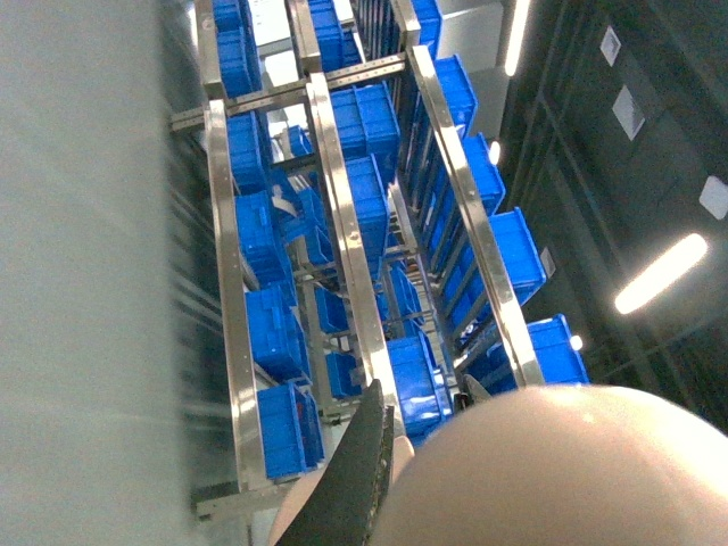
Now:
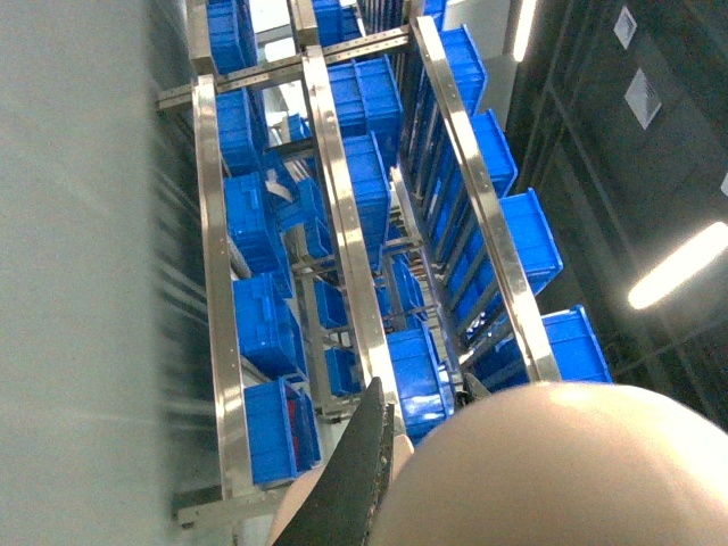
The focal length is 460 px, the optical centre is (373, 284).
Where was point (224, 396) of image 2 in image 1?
[239, 398]
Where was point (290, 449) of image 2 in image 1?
[300, 447]
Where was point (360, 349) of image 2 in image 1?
[362, 355]
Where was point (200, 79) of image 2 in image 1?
[212, 103]
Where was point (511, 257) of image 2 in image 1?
[499, 271]
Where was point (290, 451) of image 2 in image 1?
[300, 448]
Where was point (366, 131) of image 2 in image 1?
[367, 153]
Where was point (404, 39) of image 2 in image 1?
[401, 65]
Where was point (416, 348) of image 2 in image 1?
[414, 354]
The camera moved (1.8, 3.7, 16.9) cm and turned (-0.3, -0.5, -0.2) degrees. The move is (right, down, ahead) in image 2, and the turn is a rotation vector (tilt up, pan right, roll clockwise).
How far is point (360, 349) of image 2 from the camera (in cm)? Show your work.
In image 1: (362, 355)
Lens distortion: small
Corrected for the turn = (362, 355) rotated by (0.3, 0.5, 0.2) degrees = (366, 352)
Shift in x = 366 - 360 = 6 px, too small to triangulate
Depth ≈ 160.3 cm
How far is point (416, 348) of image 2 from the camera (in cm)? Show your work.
In image 1: (414, 354)
Lens distortion: small
Corrected for the turn = (414, 354) rotated by (0.3, 0.5, 0.2) degrees = (418, 352)
Shift in y = 352 - 348 = 4 px, too small to triangulate
Depth ≈ 168.2 cm
